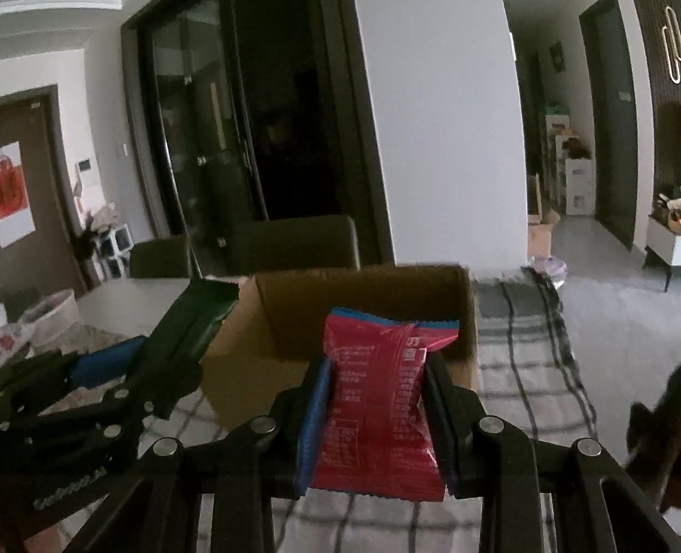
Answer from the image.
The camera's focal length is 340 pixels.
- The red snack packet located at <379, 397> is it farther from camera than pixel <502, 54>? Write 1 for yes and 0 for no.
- 0
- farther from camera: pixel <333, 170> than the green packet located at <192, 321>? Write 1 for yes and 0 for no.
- 1
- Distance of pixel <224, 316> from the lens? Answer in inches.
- Approx. 6.8in
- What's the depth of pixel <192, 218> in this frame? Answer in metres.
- Approx. 1.946m
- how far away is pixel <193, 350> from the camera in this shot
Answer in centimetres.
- Approx. 15.4cm
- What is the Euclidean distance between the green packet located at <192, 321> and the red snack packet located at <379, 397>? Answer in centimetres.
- Approx. 11.6cm
